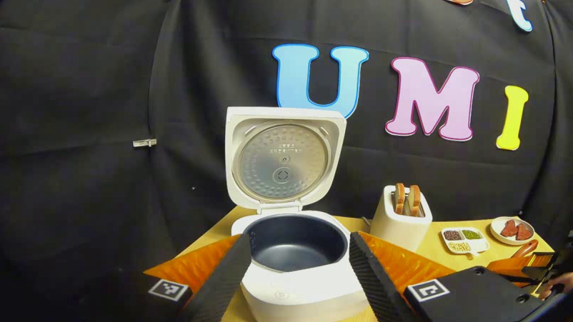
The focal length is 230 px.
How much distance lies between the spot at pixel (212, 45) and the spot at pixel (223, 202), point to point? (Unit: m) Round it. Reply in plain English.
Approximately 0.71 m.
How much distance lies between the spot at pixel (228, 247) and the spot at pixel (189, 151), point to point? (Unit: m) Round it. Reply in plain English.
Approximately 0.83 m.
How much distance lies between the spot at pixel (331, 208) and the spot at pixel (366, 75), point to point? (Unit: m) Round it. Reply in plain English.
Approximately 0.57 m.
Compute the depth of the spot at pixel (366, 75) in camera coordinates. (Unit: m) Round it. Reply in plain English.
It's 0.67 m away.
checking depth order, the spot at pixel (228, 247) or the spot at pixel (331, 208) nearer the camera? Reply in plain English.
The spot at pixel (228, 247) is closest.
